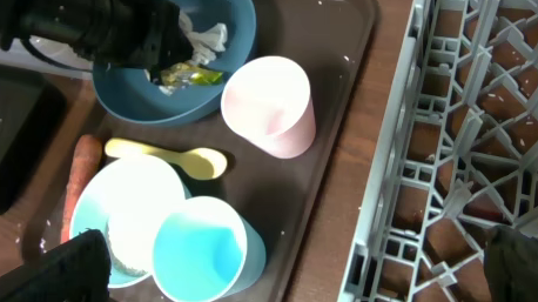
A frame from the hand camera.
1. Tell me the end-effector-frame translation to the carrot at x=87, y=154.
Left: 8.8 inches, down: 5.3 inches, forward: 11.4 inches
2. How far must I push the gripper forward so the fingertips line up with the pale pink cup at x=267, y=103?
~10.4 inches
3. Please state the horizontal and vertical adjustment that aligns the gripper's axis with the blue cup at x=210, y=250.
Left: 2.9 inches, down: 7.2 inches
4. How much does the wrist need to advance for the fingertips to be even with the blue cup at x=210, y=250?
~7.7 inches
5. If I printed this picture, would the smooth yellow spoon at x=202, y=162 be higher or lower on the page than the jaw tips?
Higher
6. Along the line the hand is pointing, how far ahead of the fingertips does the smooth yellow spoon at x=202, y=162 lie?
~10.5 inches
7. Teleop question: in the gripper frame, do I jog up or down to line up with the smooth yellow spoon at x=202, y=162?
Down
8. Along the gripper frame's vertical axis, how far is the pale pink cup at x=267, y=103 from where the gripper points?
Down: 2.5 inches
